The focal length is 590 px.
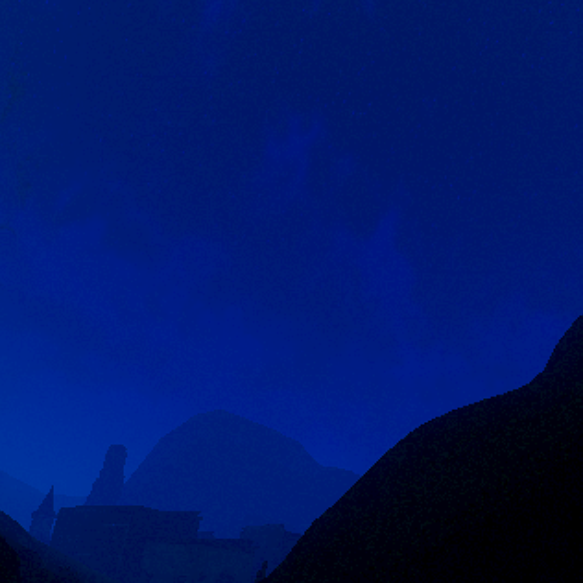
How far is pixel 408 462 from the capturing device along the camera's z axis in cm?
2594

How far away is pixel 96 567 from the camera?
7790 cm

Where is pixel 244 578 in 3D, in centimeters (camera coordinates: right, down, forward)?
(-640, 3796, 7582)

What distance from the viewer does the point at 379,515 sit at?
2279 centimetres

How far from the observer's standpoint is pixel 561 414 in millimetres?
19852

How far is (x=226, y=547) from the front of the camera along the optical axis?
246 feet

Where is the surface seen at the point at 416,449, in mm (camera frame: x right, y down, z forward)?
(5896, 7438, 26929)

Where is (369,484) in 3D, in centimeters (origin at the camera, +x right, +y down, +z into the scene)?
(361, 893, 2644)

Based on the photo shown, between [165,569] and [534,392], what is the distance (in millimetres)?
61904

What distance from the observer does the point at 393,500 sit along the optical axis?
23173mm

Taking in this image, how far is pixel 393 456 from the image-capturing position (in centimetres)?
2780

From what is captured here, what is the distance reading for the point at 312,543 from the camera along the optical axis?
24.4 m

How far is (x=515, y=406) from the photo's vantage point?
24797 mm
